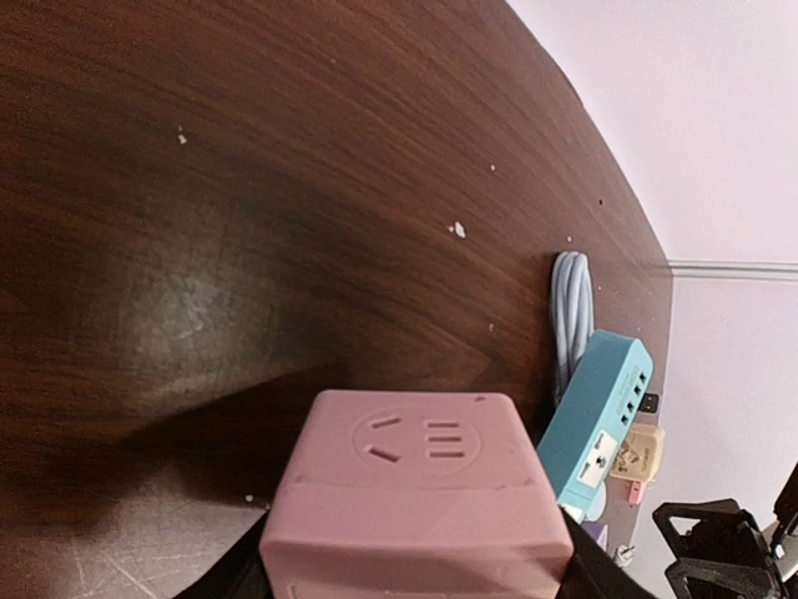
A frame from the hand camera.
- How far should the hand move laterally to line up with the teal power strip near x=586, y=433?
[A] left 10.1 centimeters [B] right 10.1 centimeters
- B
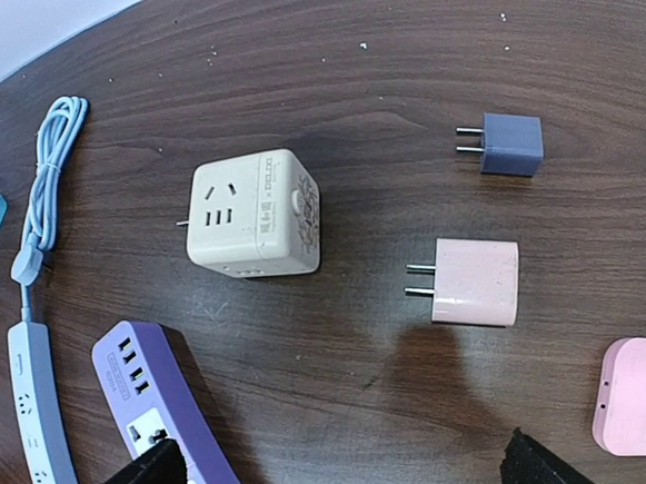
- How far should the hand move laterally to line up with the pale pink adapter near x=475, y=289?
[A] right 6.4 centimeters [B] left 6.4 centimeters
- A
